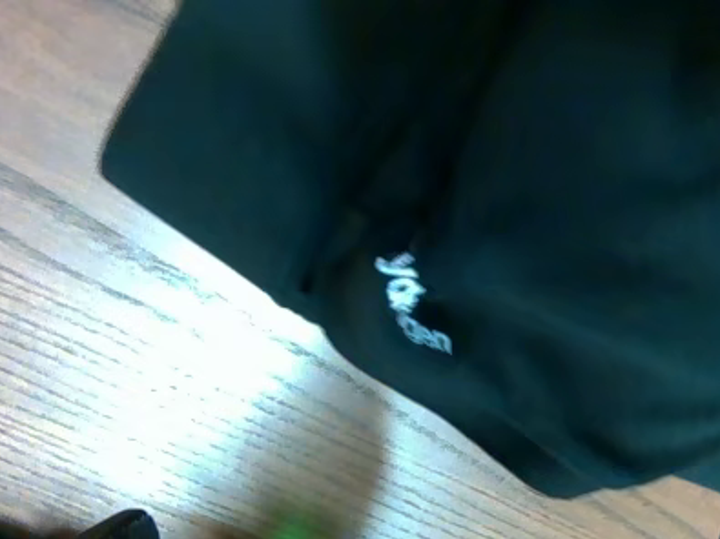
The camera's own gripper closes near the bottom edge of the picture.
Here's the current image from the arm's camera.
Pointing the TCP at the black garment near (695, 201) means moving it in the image up.
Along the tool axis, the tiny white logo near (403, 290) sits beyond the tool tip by 111 mm.
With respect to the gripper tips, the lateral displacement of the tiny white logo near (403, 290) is 12 mm to the left.
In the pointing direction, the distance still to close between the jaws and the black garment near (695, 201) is 122 mm.
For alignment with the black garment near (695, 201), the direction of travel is right.
